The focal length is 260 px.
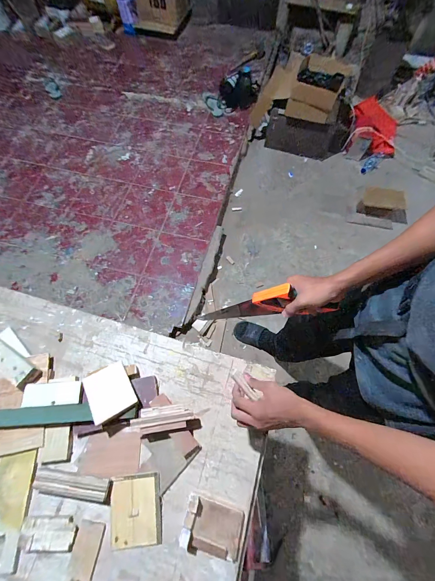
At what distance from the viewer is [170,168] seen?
68.83 inches

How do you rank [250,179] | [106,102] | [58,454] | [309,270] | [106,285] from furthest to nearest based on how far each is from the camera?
[106,102] > [250,179] > [309,270] > [106,285] > [58,454]

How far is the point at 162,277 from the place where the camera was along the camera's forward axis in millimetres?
1422

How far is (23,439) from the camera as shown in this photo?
1.903 ft

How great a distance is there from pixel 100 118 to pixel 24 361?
6.670 ft

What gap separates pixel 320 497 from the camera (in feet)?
3.769

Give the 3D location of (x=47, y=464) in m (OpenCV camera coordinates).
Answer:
(-0.369, 0.378, 0.566)

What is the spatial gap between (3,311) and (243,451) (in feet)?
2.418

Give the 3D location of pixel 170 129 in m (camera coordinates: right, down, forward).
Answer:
(-0.342, -1.167, 1.895)

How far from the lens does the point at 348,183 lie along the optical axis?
181.6 centimetres

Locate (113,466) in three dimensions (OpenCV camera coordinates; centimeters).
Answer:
(-22.9, 38.7, 57.3)

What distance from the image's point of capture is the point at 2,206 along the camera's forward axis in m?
1.696

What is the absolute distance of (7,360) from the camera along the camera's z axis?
61.9 cm

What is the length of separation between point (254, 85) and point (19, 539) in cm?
268.4

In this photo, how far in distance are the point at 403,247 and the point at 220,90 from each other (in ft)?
7.027

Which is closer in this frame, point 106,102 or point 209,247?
point 209,247

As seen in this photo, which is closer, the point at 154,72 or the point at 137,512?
the point at 137,512

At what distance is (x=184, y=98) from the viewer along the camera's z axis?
2008 millimetres

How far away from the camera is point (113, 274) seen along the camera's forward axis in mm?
1446

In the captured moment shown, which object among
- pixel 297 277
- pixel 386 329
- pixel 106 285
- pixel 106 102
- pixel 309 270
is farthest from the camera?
pixel 106 102

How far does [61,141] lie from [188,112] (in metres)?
0.964

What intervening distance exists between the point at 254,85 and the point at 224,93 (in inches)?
10.95

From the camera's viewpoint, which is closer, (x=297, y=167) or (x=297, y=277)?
(x=297, y=277)
